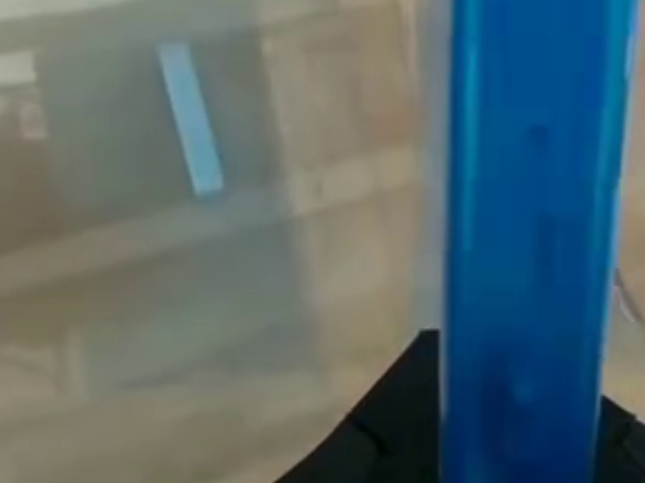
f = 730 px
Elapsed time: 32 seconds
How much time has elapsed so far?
32 seconds have elapsed.

Depth order question: does the point at column 334, row 39 come after the point at column 617, row 323 going away from the camera?
No

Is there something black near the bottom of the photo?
Yes, there are dark, angular black parts at the bottom.

At what distance from the camera does the point at column 525, row 475 appear? No need to be exact.
0.06 m

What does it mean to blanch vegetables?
Boil briefly, then chill in ice water.

For the point at column 440, row 470 and the point at column 41, row 235, which is farther from the camera?
The point at column 41, row 235

If you measured from the camera, would the point at column 419, row 186 or the spot near column 531, row 157 be closer?
The spot near column 531, row 157

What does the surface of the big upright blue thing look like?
It looks smooth and glossy, with lighter streaks along its edges.

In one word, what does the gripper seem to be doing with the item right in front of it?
Holding

